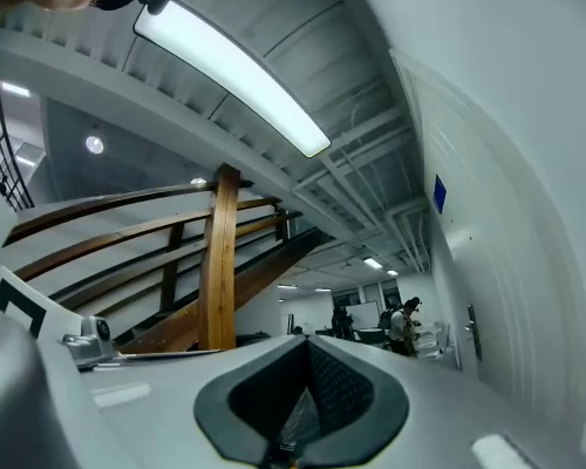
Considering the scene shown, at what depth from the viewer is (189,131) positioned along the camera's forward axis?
961 millimetres

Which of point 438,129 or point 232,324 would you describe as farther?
point 232,324

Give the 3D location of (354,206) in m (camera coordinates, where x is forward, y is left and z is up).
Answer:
(1.773, -0.634, 0.294)

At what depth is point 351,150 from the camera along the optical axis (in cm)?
122.1

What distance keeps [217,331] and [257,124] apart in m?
1.34

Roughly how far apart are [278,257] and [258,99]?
43.83 inches

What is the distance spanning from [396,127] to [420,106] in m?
0.53

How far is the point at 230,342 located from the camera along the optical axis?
0.76 metres

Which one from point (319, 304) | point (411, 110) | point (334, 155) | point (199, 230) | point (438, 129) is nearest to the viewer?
point (438, 129)

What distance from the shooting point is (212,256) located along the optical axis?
0.89 m

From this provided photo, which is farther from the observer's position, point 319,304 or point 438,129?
point 319,304

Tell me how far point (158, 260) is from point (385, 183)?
2041 mm

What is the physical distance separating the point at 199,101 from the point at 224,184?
60.2 centimetres

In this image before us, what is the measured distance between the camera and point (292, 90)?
0.97 m

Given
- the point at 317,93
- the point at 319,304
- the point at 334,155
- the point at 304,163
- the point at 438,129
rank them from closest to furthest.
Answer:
the point at 438,129 → the point at 317,93 → the point at 334,155 → the point at 304,163 → the point at 319,304

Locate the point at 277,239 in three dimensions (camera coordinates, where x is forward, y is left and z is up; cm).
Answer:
(347.3, 31.1, -10.1)

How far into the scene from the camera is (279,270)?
56.59 inches

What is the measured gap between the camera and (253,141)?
132.3 cm

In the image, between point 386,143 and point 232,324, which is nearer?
point 232,324

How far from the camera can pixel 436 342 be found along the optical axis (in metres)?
2.60

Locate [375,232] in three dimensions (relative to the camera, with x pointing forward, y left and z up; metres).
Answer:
(2.390, -1.184, 0.039)

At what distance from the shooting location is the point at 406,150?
133.0 cm

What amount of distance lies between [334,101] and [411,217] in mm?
1817
